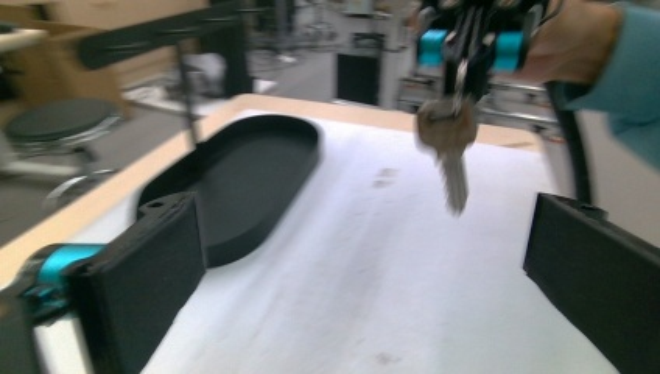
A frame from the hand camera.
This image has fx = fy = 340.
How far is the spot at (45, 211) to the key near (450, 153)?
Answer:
179.6cm
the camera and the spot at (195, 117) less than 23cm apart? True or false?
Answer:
false
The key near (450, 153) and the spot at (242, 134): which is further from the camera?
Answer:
the spot at (242, 134)
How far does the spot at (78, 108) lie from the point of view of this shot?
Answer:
111.8cm
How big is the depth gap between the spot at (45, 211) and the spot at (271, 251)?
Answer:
107.4cm
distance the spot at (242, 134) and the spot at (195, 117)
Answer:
12.1cm
